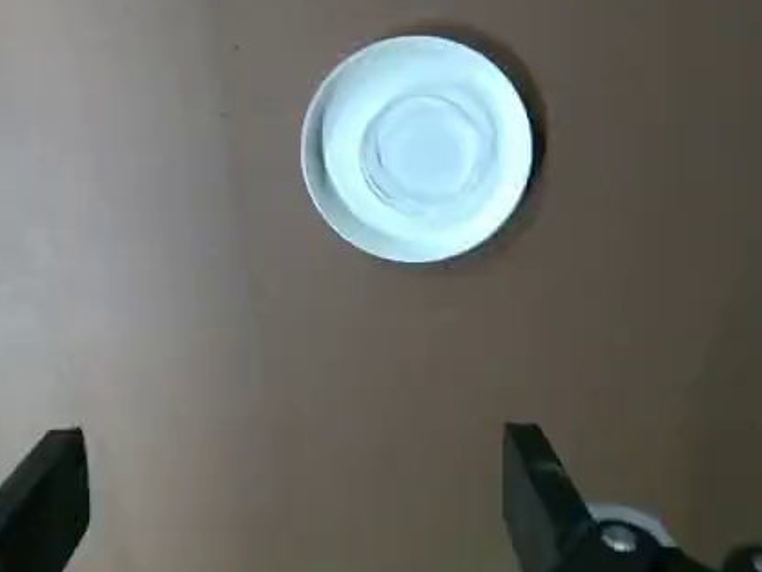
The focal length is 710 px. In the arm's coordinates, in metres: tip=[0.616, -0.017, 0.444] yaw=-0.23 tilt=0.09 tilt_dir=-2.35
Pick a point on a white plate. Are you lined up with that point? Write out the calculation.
White plate: pixel (416, 135)
Where the gripper would land: (356, 148)
Gap right in the picture ~ 0.049 m
Gap up in the picture ~ 0.010 m
Picture right, in the arm's axes = (cos(yaw), sin(yaw)) = (cos(-0.23), sin(-0.23)) = (0.974, -0.228)
Picture up, in the arm's axes = (-sin(yaw), cos(yaw)) = (0.228, 0.974)
Move = gap right * picture right + gap up * picture up = 0.049 * (0.974, -0.228) + 0.010 * (0.228, 0.974) = (0.050, -0.001) m
New position = tip + move = (0.616, -0.017) + (0.050, -0.001) = (0.666, -0.018) m
Distance to move = sqrt(0.050**2 + (-0.001)**2) = 0.050 m
Lined up (within 0.02 m)? 0.050 >= 0.02, so no
